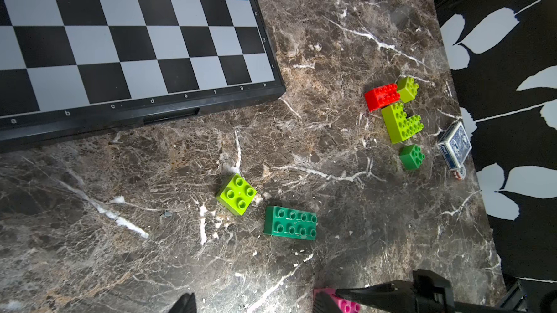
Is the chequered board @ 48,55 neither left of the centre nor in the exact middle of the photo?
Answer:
no
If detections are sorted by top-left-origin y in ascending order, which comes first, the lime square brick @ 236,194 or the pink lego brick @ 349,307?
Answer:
the lime square brick
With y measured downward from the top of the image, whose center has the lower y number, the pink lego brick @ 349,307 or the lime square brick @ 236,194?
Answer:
the lime square brick
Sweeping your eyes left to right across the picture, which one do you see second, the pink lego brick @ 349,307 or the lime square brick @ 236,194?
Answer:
the pink lego brick
